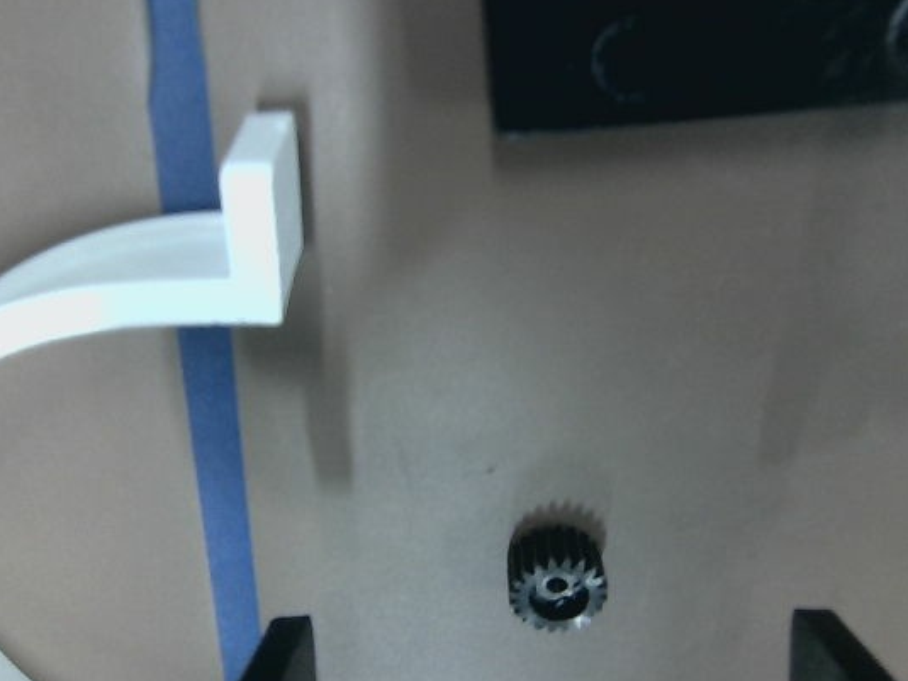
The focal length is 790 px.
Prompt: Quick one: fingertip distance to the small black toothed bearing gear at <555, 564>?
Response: 1.4 centimeters

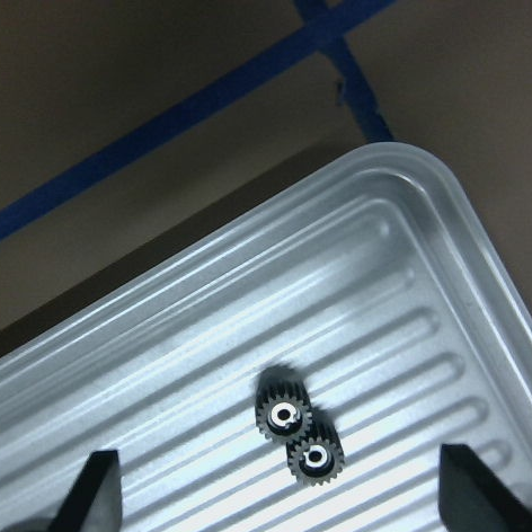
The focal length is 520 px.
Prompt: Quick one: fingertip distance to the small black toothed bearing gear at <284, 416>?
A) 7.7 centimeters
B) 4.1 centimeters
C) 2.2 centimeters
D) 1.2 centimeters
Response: B)

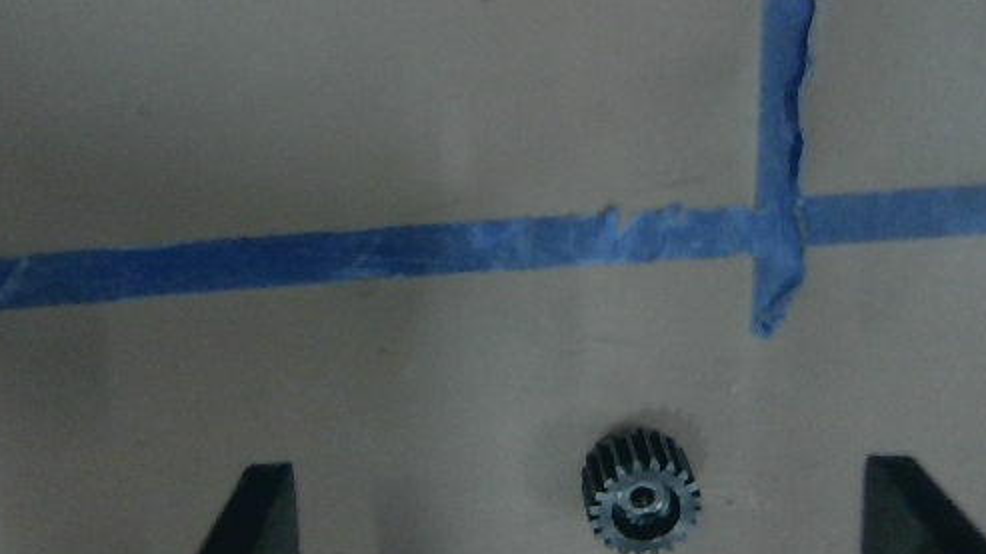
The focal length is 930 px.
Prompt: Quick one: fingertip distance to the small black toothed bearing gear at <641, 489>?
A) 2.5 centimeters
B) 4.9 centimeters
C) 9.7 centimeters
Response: A)

